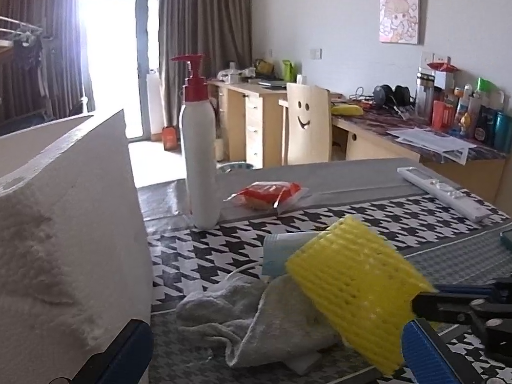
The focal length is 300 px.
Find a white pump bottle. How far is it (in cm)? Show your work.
Position in the image: (199, 148)
Edges: (181, 143), (215, 140)
Size in the image = √((215 - 181)² + (143 - 140)²) = 34 px
Real size ≈ 3.6 cm
Depth = focal length × real size / size in the image = 300 × 3.6 / 34 = 31.8 cm
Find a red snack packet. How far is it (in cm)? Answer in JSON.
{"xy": [270, 194], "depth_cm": 38.5}
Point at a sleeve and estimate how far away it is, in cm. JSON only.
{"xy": [358, 289], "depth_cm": 19.7}
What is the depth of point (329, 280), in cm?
20.9
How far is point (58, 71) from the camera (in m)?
2.396
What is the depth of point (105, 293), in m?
0.131
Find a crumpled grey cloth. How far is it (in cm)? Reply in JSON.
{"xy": [255, 323], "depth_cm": 19.8}
